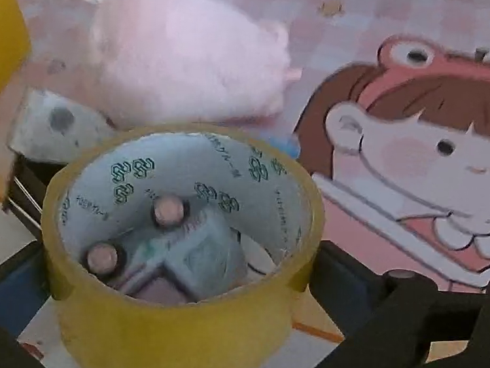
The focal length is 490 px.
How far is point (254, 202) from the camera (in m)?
0.160
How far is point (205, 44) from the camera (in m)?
0.215
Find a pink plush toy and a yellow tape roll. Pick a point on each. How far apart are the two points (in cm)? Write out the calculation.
Pink plush toy: at (169, 52), depth ≈ 21.1 cm
Yellow tape roll: at (118, 336), depth ≈ 10.3 cm
Offset across the image ≈ 8.1 cm
Depth offset = 21.1 − 10.3 = 10.8 cm
Straight-line distance = √(offset across the image² + depth offset²) = √(8.1² + 10.8²) = 13.5 cm
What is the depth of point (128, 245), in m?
0.154
